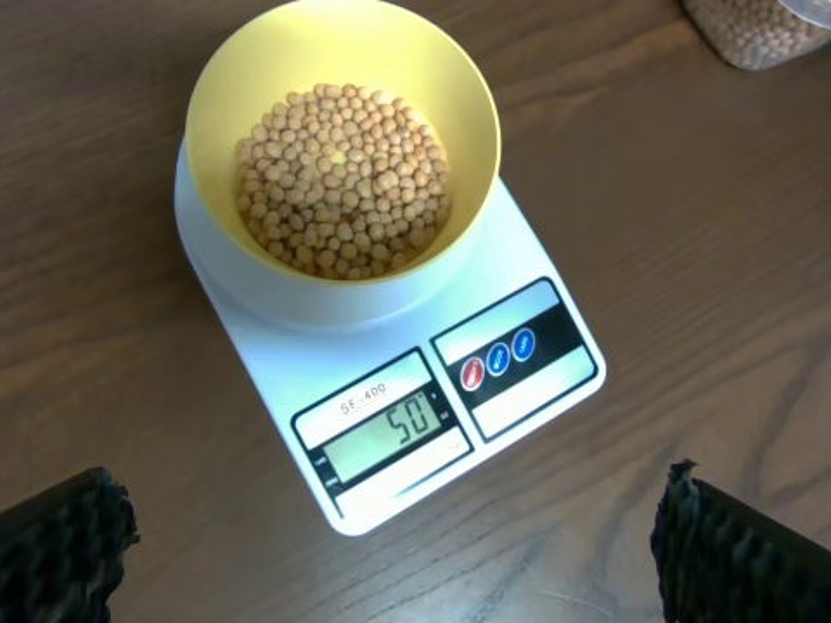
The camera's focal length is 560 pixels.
The move that takes the tool tip to the bowl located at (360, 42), in its own frame, is 1.5cm left, 7.1cm up and 19.1cm forward.
The display sits 16.1cm from the gripper's fingertips.
